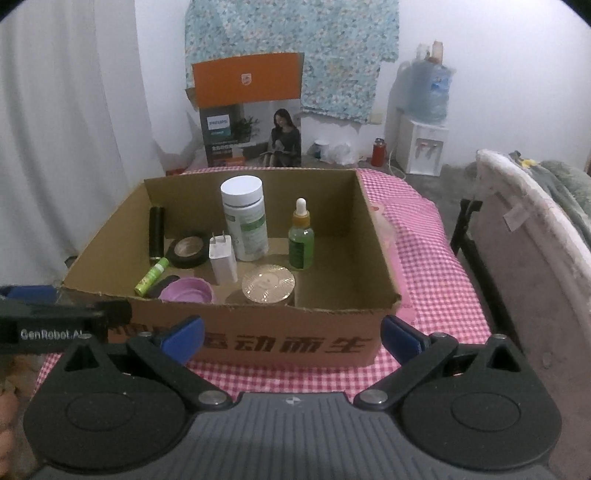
If the green stick seen at (151, 277) and the green dropper bottle seen at (300, 236) traded places, would the green stick seen at (151, 277) end up to the left or right of the green dropper bottle seen at (300, 236)?
right
When the padded chair seen at (528, 236) is dragged toward the photo's centre, which side of it leads, left or right?
left
If you stood in front of the camera facing into its lens, which hand would be on the side of the black tube seen at (156, 231): left or right?
right
Say someone nudges the black tube seen at (156, 231) straight away from the middle of the picture. Would it slide left or right?
left
